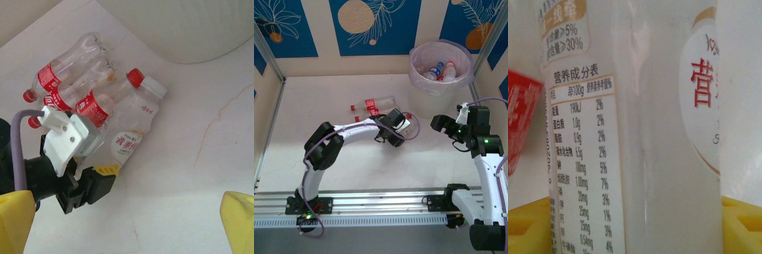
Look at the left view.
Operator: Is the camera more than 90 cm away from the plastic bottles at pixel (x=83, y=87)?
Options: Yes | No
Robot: No
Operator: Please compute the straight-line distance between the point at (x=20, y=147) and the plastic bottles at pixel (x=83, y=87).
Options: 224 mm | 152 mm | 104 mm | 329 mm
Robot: 224 mm
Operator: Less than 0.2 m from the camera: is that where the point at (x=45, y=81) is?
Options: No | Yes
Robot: No
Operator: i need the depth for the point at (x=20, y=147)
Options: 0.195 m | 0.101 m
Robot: 0.195 m
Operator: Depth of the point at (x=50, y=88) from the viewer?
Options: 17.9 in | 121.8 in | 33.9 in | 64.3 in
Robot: 17.9 in
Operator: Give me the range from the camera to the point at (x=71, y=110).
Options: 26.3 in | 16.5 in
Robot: 16.5 in
